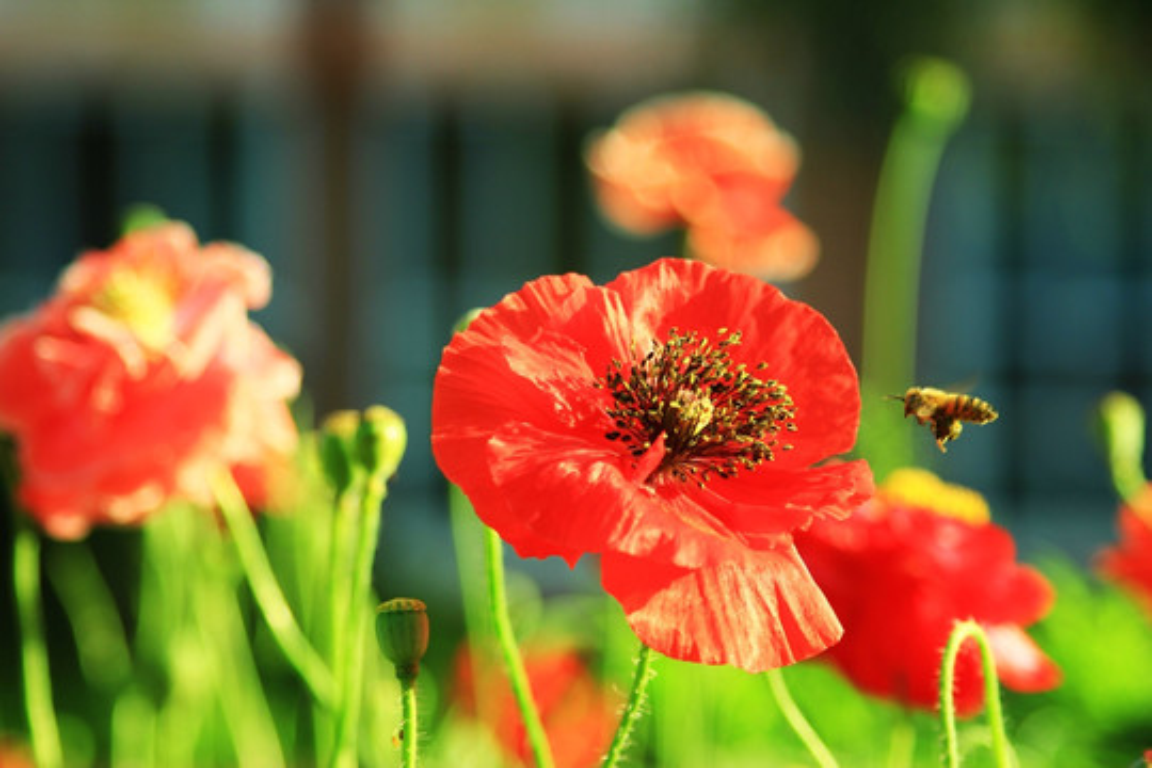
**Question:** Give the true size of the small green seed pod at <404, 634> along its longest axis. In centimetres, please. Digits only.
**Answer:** 1.3

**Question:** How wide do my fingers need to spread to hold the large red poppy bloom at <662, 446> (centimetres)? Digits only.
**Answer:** 7.2

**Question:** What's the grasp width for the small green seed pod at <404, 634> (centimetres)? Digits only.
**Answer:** 0.8

